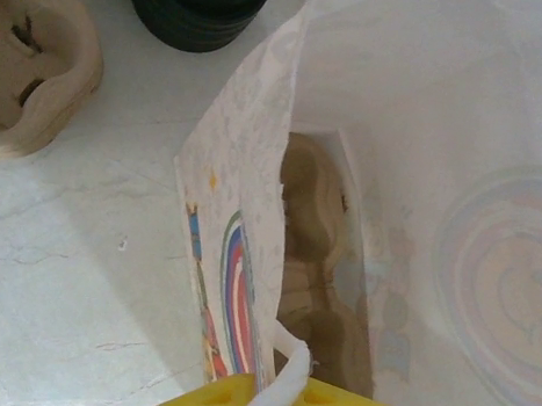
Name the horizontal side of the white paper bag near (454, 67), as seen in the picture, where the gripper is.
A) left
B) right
A
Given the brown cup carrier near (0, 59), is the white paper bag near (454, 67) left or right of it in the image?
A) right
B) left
A
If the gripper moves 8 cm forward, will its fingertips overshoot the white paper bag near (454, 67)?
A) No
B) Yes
A
